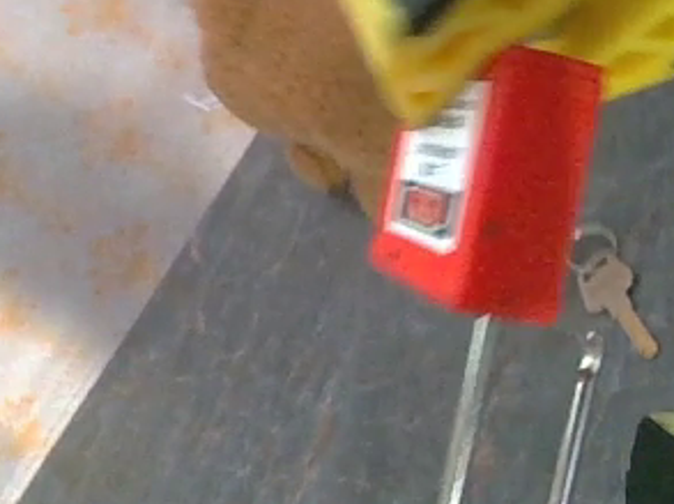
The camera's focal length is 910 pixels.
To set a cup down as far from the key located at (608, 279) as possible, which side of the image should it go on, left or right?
Left
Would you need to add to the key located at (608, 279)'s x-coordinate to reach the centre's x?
No
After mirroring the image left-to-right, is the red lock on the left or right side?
Left
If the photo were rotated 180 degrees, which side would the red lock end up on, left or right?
Left
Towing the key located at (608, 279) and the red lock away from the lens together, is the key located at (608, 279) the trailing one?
No
